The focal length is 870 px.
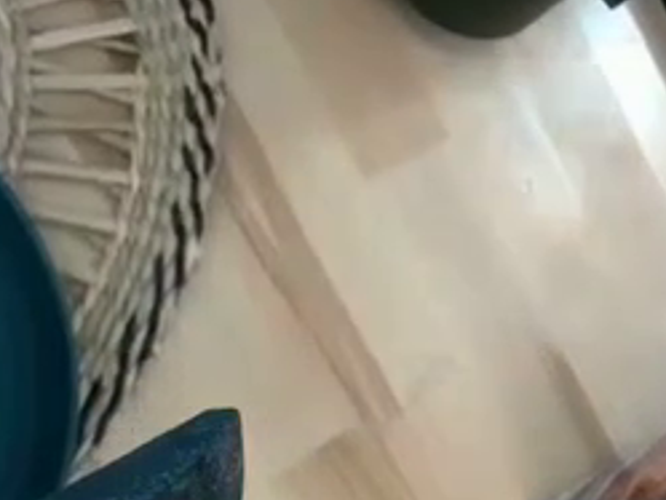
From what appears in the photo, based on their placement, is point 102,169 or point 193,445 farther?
point 102,169

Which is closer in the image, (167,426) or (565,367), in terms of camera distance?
(167,426)

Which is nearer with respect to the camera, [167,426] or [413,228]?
[167,426]

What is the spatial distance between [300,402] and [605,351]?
137 millimetres

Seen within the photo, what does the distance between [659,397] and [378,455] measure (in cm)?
13.5

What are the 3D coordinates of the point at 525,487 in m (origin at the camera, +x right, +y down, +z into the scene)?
(0.078, 0.096, 0.339)

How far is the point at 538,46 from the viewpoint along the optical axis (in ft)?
1.243

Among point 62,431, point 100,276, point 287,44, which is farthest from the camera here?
point 287,44

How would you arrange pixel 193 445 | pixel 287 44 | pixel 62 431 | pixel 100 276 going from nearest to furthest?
pixel 193 445 → pixel 62 431 → pixel 100 276 → pixel 287 44

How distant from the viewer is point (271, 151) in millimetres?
330

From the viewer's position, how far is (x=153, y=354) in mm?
299

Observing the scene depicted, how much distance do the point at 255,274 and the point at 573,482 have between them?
156 mm

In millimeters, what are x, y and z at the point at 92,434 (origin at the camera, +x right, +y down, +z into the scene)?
(-76, 59, 287)

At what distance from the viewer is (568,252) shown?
0.365m

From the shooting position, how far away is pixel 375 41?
13.87 inches

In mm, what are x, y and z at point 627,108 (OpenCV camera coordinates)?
(135, -65, 389)

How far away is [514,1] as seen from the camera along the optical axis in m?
0.319

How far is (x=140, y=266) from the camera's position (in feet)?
0.998

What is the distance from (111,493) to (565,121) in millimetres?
328

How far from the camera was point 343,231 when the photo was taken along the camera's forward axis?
1.097 ft

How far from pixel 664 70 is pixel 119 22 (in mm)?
244

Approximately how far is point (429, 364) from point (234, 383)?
76 mm

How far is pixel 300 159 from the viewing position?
0.334 meters
